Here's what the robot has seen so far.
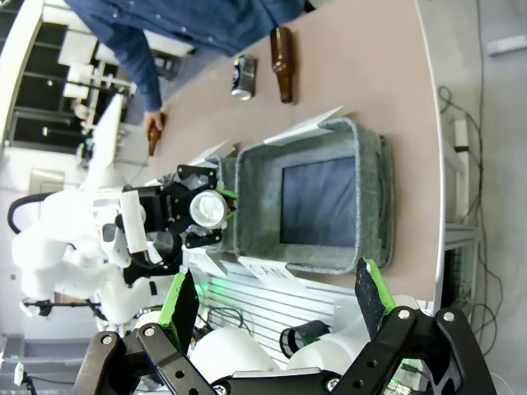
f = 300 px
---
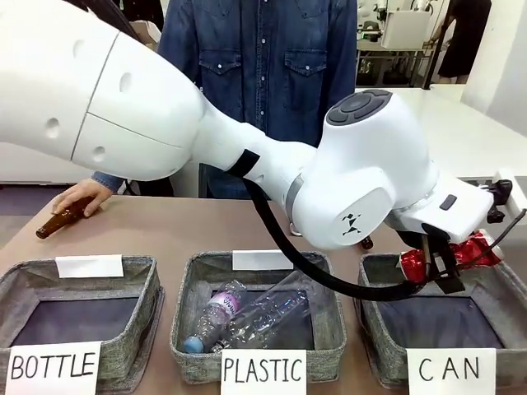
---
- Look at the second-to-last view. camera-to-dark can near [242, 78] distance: 0.72m.
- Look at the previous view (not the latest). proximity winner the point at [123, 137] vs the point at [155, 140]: The point at [155, 140].
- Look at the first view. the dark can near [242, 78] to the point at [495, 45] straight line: 1.15m.
